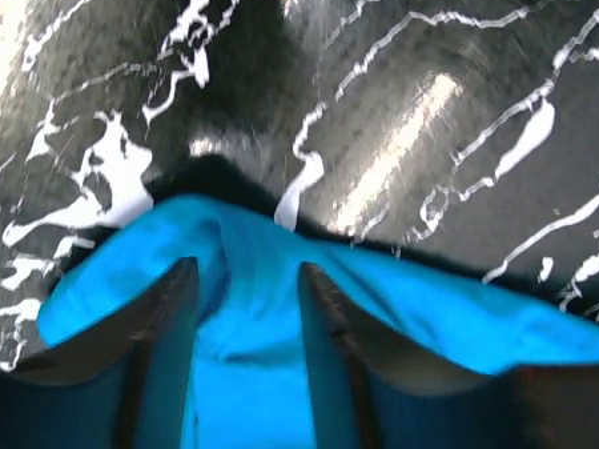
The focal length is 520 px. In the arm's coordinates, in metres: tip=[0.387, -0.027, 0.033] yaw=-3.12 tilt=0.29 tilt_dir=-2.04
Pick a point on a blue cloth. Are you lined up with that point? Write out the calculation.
Blue cloth: pixel (245, 283)
Spot straight below the gripper: (248, 275)
Gap right in the image ≈ -0.001 m
Gap up in the image ≈ -0.002 m
Image right, in the arm's axes = (cos(yaw), sin(yaw)) = (cos(-3.12), sin(-3.12)) = (-1.000, -0.022)
Image up, in the arm's axes = (-sin(yaw), cos(yaw)) = (0.022, -1.000)
Move = gap right × image right + gap up × image up = -0.001 × (-1.000, -0.022) + (-0.002) × (0.022, -1.000) = (0.001, 0.002) m
Goal = tip + move = (0.387, -0.027) + (0.001, 0.002) = (0.388, -0.025) m
Distance to move = √(0.001² + 0.002²) = 0.002 m
Lined up (within 0.02 m)? 0.002 < 0.02, so yes
